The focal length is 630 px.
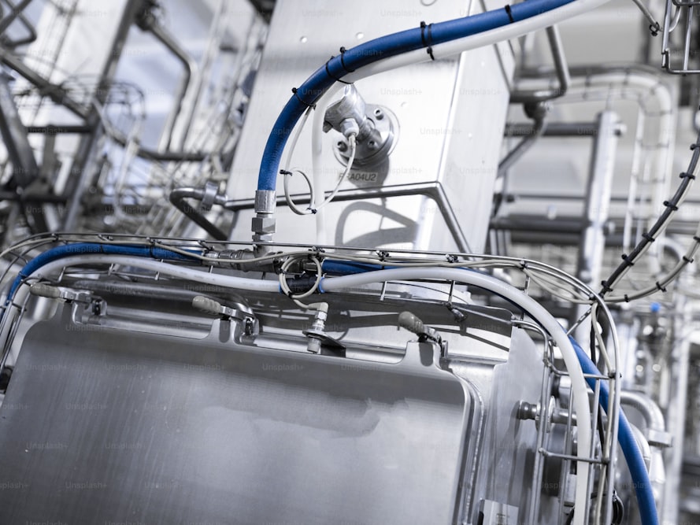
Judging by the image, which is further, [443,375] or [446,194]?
[446,194]

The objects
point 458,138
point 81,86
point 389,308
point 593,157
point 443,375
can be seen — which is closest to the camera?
point 443,375

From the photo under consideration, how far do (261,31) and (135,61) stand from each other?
14.1 feet

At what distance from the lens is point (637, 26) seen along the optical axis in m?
3.99

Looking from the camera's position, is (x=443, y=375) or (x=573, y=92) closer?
(x=443, y=375)

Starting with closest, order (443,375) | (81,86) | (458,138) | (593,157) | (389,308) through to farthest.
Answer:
(443,375), (389,308), (458,138), (593,157), (81,86)

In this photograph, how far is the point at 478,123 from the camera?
145 cm

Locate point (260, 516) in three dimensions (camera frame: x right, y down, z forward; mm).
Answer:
(-138, 390, 974)

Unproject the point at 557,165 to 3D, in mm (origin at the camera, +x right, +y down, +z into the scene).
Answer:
(2150, -1005, 6526)

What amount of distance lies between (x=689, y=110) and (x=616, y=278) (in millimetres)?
4393

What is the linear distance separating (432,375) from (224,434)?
0.37 m

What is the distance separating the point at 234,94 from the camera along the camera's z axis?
9.00 ft

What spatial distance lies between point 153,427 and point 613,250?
4511mm

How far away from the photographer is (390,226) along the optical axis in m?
1.27

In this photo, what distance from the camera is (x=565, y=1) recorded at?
3.16 feet

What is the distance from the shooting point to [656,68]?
9.49 feet

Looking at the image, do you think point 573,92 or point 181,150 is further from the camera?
point 181,150

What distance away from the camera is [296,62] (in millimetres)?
1515

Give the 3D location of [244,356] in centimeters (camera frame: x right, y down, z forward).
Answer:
(-18, 16, 108)

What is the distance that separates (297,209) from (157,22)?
362 cm

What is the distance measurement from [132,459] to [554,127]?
2.60 metres

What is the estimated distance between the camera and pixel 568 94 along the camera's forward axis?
2897mm

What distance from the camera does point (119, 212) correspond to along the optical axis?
3.26 metres
